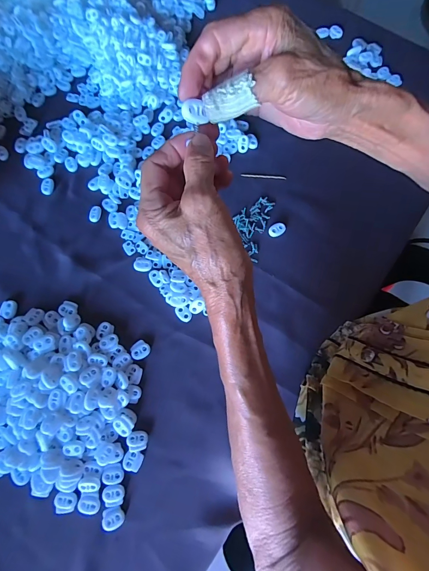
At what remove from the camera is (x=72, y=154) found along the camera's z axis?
42.6cm

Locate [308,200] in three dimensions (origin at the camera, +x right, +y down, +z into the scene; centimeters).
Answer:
(12.6, -11.6, 42.3)

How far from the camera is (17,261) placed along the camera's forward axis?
1.256ft

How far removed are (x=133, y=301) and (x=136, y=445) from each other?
0.522 ft

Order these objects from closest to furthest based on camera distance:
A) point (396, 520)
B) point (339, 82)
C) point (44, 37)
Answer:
point (396, 520) → point (339, 82) → point (44, 37)

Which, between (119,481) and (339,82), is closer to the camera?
(339,82)

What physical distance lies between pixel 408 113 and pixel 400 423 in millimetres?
231

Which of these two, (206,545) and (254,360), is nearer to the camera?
(254,360)

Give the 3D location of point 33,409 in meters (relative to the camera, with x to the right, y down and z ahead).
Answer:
(-0.190, 0.130, 0.325)

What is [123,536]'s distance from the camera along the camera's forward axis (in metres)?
0.317

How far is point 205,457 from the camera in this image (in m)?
0.331

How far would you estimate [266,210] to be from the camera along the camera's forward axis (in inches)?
16.34

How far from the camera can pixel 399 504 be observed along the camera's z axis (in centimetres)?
18.4

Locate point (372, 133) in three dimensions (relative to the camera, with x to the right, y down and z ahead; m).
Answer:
(0.122, -0.118, 0.243)

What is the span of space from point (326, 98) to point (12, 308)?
1.263 feet

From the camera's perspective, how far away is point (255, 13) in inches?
7.45

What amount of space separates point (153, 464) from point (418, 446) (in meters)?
0.249

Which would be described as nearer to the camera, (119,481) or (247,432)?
(247,432)

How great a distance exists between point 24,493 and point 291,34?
45.8 cm

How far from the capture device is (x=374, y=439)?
0.236 meters

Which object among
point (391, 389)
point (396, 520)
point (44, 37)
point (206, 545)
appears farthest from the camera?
point (44, 37)

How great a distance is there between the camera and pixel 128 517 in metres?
0.320
